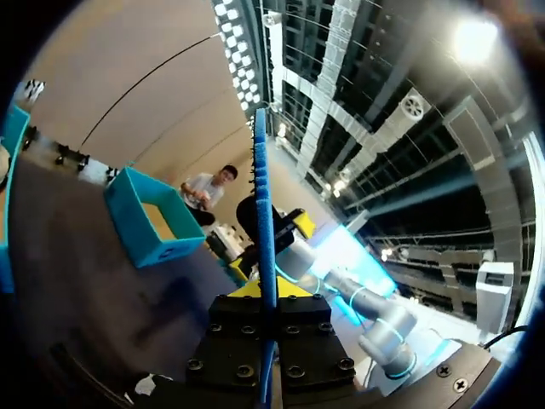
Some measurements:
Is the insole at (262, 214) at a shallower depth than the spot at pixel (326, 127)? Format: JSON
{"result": true}
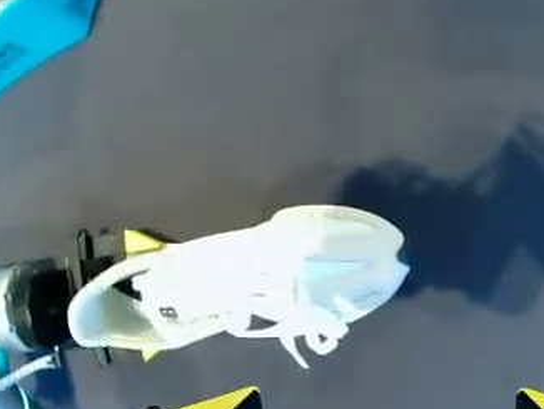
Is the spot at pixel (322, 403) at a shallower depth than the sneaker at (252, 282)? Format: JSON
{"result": false}
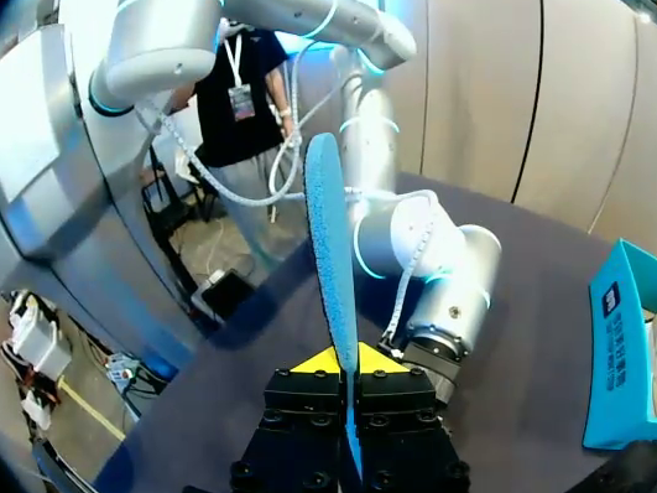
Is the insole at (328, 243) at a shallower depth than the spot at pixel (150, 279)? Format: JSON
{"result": true}
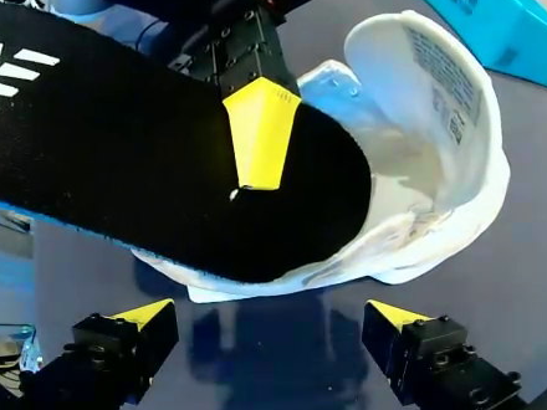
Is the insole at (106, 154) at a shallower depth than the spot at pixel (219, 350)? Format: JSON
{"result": true}
